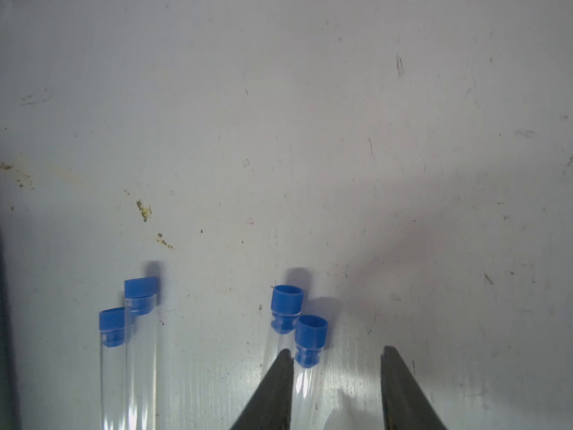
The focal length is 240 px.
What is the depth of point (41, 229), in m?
0.181
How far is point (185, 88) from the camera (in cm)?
15.2
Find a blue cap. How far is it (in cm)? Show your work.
Position in the image: (288, 296)
Opposite edges: (272, 298), (301, 302)
Apparent size = √((301 − 272)² + (302 − 298)²) = 29 px
Real size ≈ 1.5 cm
Distance = focal length × real size ÷ apparent size = 240 × 1.5 ÷ 29 = 12.4 cm
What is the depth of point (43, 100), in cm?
18.8
